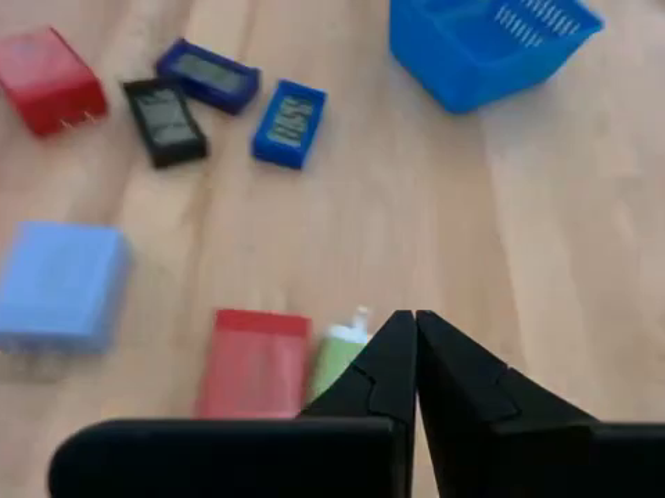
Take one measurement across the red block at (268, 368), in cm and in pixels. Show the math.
Real size ≈ 4.3 cm
Endpoints: (207, 361), (307, 373)
Size in pixels = sqrt((307 - 207)^2 + (373 - 361)^2) = 101 px
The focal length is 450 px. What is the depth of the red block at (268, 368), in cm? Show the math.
Distance from the camera = focal length * real size / size in pixels = 450 * 4.3 / 101 = 19.2 cm
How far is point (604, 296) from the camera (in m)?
0.29
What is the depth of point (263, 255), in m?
0.25
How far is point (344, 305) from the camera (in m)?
0.25
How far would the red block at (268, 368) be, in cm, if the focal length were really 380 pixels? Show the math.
Distance from the camera = focal length * real size / size in pixels = 380 * 4.3 / 101 = 16.2 cm
